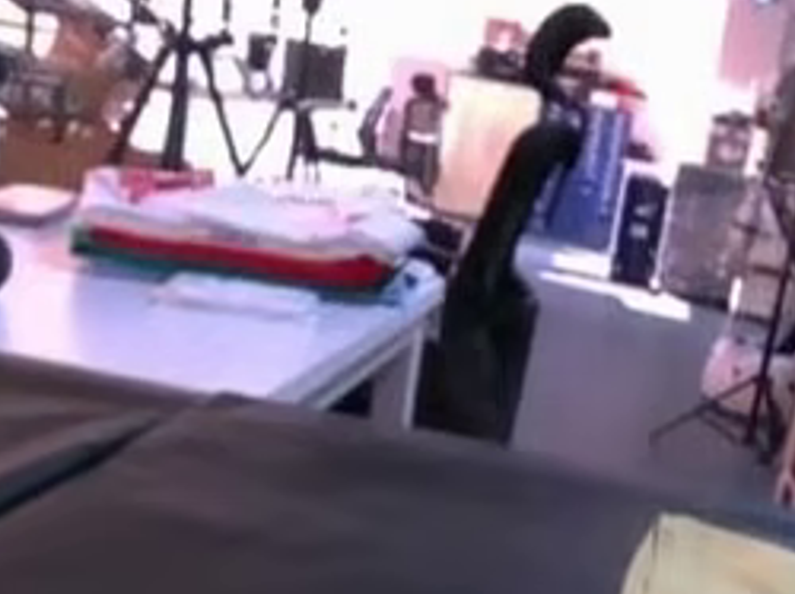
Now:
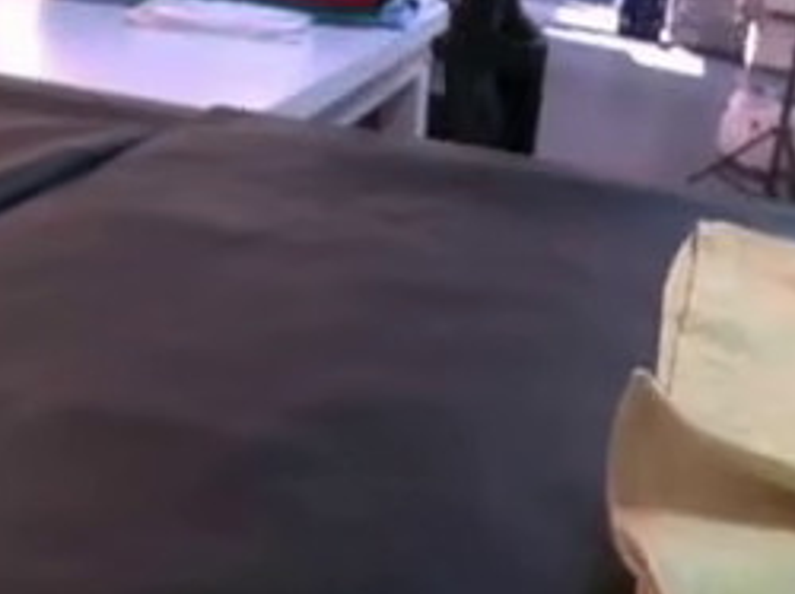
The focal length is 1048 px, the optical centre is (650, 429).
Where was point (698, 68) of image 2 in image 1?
[684, 313]
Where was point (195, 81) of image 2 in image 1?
[208, 358]
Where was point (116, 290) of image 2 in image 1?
[113, 591]
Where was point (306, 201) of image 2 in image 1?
[296, 496]
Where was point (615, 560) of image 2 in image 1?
out of view
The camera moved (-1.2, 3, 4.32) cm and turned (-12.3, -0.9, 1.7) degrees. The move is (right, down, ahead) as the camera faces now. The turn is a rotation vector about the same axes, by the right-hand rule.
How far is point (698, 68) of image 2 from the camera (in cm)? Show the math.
In image 1: (684, 313)
Lens distortion: small
With the camera's turn undone = (684, 313) rotated by (12.3, 0.9, -1.7) degrees = (696, 75)
Parallax in y = 75 − 68 = 7 px, too small to triangulate
Depth ≈ 557.0 cm
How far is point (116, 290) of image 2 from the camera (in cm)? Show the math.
In image 1: (113, 591)
Lens distortion: small
With the camera's turn undone = (113, 591) rotated by (12.3, 0.9, -1.7) degrees = (141, 380)
Parallax in y = 380 − 290 = 90 px
Pixels from centre = 380 − 429 = -49 px
Depth = (focal length × move down − pixels from centre × move ahead) / parallax = (1048 × 3 − (-49) × 4.32) / 90 = (3144 − (-211.68)) / 90 = 3355.68 / 90 = 37.3 cm
